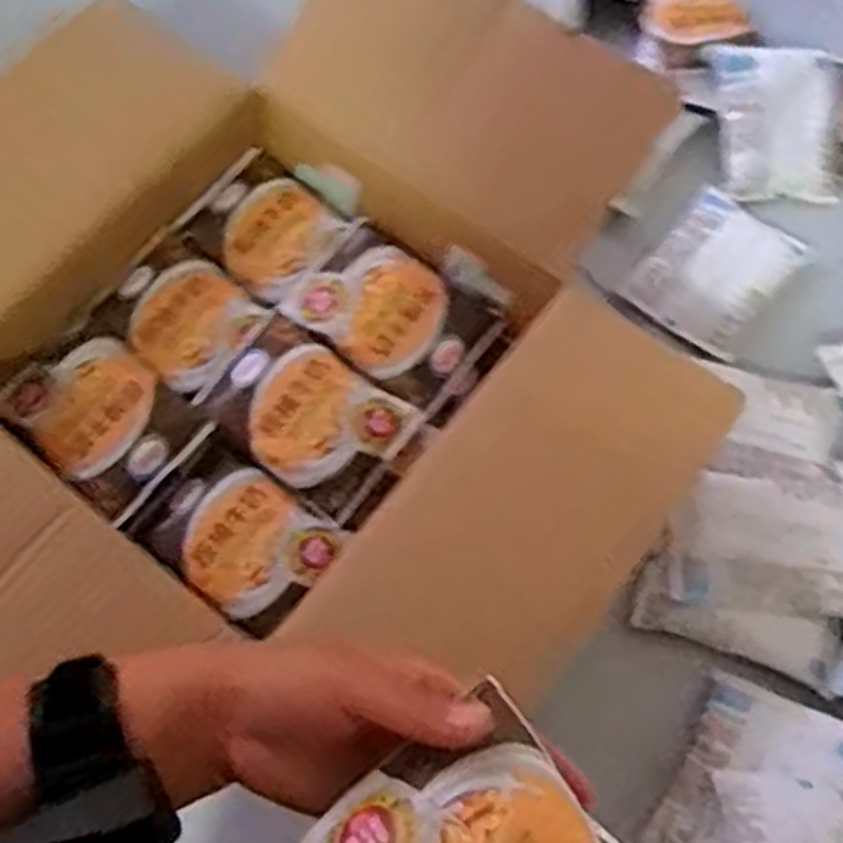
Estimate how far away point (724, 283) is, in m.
0.746
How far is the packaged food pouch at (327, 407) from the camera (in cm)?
67.3
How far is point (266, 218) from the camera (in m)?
0.728
